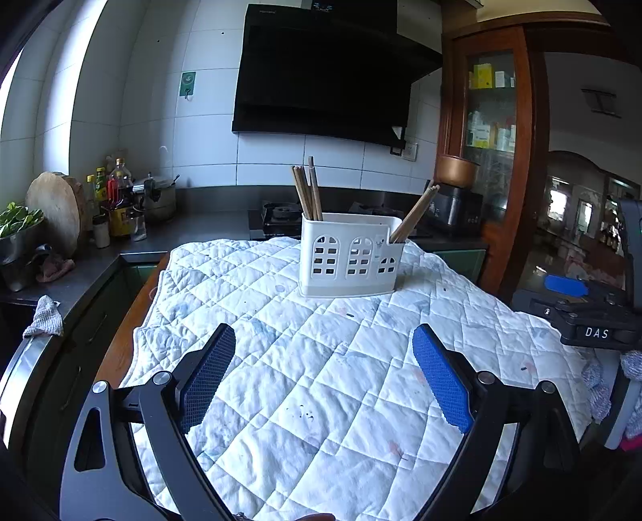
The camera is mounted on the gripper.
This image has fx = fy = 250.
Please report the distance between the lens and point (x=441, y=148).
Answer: 52.3 inches
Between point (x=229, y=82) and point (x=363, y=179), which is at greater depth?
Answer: Point (x=363, y=179)
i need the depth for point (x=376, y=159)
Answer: 50.6 inches
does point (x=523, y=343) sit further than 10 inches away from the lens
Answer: Yep
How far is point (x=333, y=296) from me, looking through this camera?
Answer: 18.1 inches
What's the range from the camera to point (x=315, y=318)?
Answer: 15.5 inches
